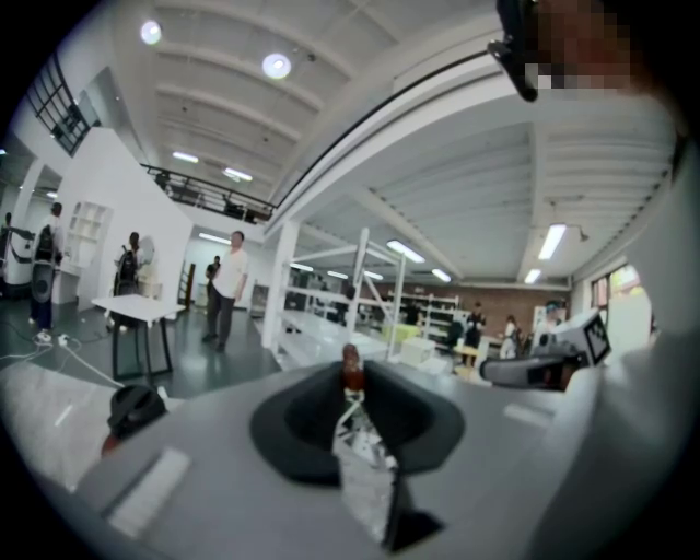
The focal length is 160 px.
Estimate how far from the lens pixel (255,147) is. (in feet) 14.7
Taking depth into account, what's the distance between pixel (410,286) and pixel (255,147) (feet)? 25.6
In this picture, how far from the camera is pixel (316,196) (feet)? 6.3
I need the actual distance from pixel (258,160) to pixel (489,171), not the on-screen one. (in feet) 24.2
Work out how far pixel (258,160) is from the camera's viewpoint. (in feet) 16.9
